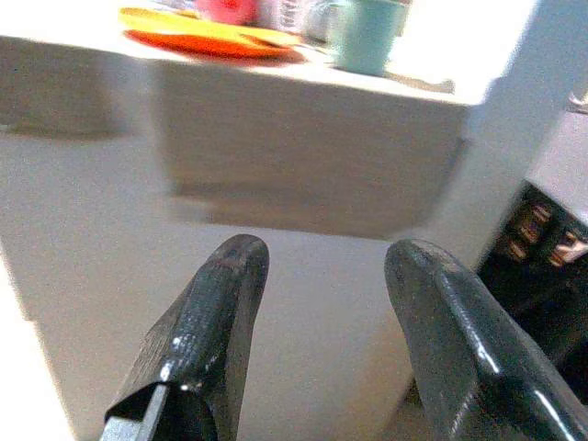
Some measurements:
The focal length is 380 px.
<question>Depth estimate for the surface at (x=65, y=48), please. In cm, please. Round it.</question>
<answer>34</answer>
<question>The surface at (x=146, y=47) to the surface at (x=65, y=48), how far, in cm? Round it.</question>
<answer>7</answer>
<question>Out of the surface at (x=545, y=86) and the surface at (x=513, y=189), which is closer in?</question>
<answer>surface at (x=545, y=86)</answer>
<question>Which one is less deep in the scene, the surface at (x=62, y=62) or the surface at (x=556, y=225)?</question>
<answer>surface at (x=62, y=62)</answer>
